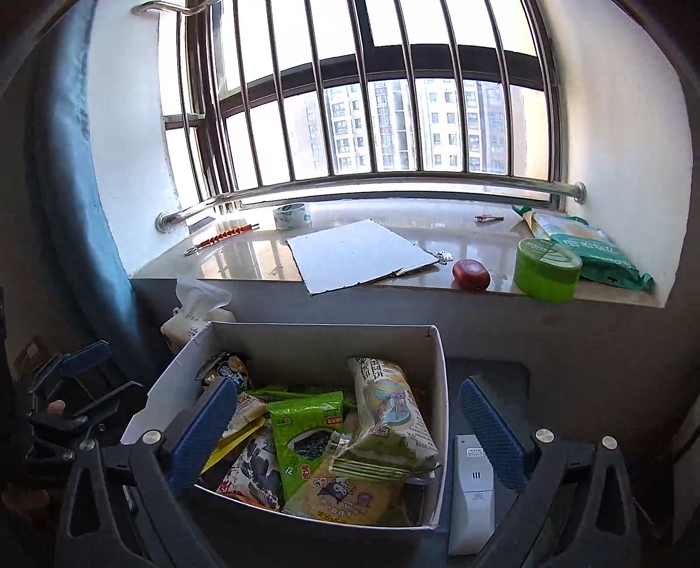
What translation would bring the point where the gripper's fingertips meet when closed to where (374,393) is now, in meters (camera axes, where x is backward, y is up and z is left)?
(-0.085, -0.039, -0.023)

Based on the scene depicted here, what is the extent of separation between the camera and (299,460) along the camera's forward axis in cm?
22.6

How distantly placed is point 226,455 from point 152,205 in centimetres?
76.2

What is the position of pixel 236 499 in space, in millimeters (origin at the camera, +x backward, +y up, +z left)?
(-193, -191, 106)

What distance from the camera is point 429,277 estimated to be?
0.361m

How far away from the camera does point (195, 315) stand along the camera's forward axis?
0.411 metres

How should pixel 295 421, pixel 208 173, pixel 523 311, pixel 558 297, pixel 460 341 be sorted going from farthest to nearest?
pixel 208 173 > pixel 460 341 > pixel 523 311 > pixel 558 297 > pixel 295 421

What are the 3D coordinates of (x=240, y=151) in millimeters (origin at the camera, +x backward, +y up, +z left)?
(-782, 528, 365)

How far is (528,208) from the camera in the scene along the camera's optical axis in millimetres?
520

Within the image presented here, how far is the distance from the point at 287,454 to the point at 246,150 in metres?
0.909

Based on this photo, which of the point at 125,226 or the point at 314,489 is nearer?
the point at 314,489

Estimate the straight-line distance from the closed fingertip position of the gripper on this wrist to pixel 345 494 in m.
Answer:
0.141

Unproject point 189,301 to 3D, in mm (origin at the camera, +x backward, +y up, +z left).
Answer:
(-426, 2, 280)

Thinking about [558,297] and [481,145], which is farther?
[481,145]

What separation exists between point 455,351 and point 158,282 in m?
0.625

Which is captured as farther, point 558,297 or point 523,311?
point 523,311

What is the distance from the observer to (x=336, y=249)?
18.71 inches

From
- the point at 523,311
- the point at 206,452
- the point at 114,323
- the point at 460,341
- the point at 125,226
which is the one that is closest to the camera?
the point at 206,452

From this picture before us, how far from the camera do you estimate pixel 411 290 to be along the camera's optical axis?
1.139 ft

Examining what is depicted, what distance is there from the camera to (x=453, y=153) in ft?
1.947

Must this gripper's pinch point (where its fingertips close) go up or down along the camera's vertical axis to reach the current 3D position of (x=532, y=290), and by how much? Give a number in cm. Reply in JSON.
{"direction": "up", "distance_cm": 5.2}

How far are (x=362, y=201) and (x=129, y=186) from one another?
0.719 m

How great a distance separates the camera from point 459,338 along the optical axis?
363 mm

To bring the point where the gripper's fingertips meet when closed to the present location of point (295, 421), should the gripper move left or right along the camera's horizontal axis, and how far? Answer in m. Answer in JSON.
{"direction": "left", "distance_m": 0.051}

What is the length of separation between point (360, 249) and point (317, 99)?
0.498m

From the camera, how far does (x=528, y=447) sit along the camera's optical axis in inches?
2.28

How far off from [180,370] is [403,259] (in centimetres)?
34.8
